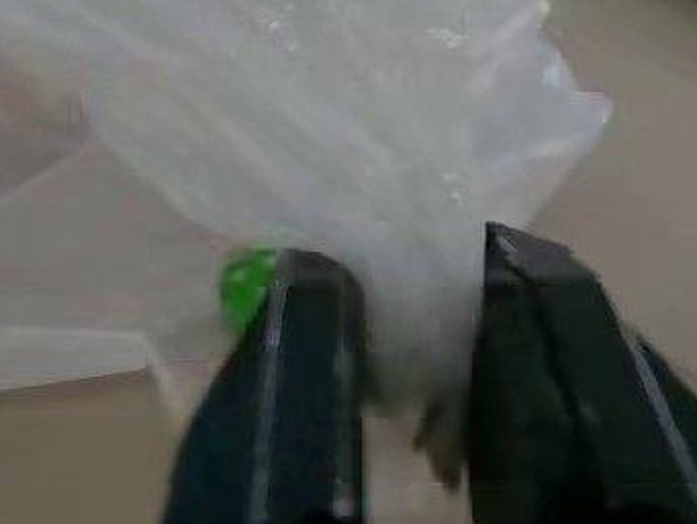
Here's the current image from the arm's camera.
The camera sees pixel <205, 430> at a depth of 6.7 centimeters.
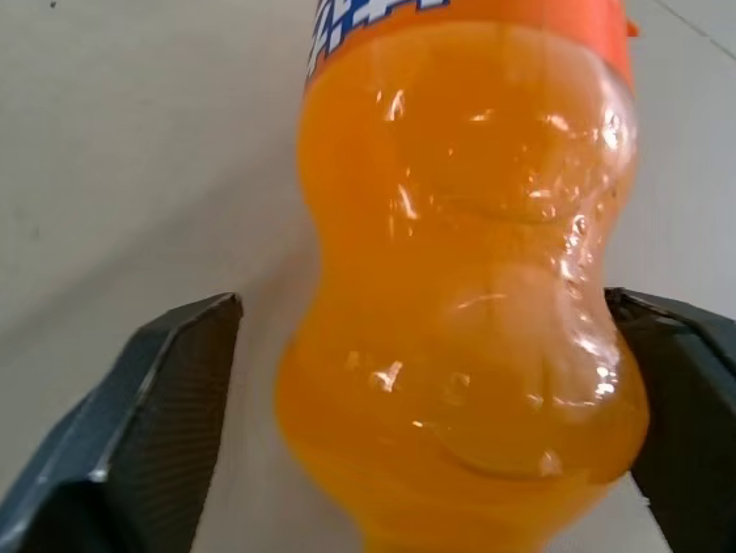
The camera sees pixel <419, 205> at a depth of 7.4 centimeters.
